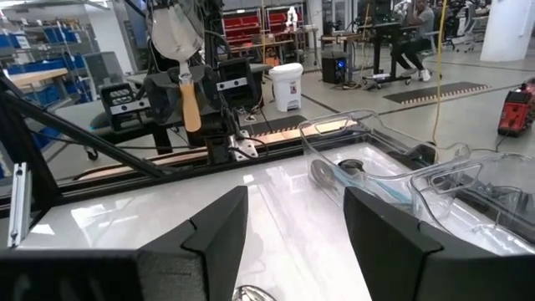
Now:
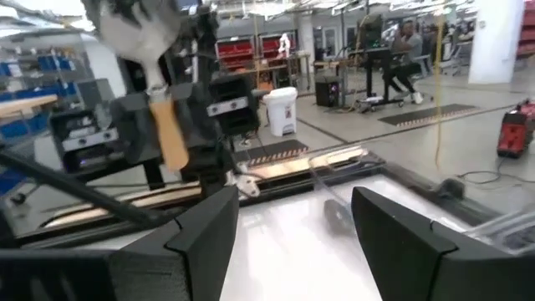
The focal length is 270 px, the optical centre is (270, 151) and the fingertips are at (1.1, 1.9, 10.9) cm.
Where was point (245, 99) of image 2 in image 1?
[245, 79]
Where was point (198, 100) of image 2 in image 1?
[209, 78]
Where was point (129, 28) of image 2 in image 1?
[169, 35]
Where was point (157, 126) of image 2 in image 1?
[182, 99]
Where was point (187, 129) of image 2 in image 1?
[202, 101]
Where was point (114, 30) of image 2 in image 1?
[158, 36]
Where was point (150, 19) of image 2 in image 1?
[182, 23]
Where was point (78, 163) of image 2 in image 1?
[120, 124]
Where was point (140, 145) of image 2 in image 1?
[168, 112]
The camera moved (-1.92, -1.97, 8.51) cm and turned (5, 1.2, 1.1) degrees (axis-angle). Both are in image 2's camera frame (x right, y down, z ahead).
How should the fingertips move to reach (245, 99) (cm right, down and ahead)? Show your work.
In image 1: (245, 79)
Lens distortion: small
Without the rotation = (245, 79) rotated by (-5, -1.2, -1.1) degrees = (239, 104)
Shift in x = 239 - 245 = -6 px, too small to triangulate
Depth: about 29.4 cm
Right of the camera = (x - centre x) * depth / focal length = (245 - 270) * 29.4 / 270 = -2.7 cm
Down from the camera = (y - centre y) * depth / focal length = (99 - 151) * 29.4 / 270 = -5.7 cm
From the fingertips = (right, down, depth) - fingertips = (-2.7, -5.7, 29.4) - (1.1, 1.9, 10.9) = (-3.8, -7.6, 18.5) cm
Between the fingers? no
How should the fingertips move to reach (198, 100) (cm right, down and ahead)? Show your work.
In image 1: (209, 78)
Lens distortion: small
Without the rotation = (209, 78) rotated by (-5, -1.2, -1.1) degrees = (203, 104)
Shift in x = 203 - 198 = 5 px, too small to triangulate
Depth: about 24.8 cm
Right of the camera = (x - centre x) * depth / focal length = (198 - 270) * 24.8 / 270 = -6.6 cm
Down from the camera = (y - centre y) * depth / focal length = (100 - 151) * 24.8 / 270 = -4.7 cm
From the fingertips = (right, down, depth) - fingertips = (-6.6, -4.7, 24.8) - (1.1, 1.9, 10.9) = (-7.7, -6.6, 13.9) cm
Between the fingers? no
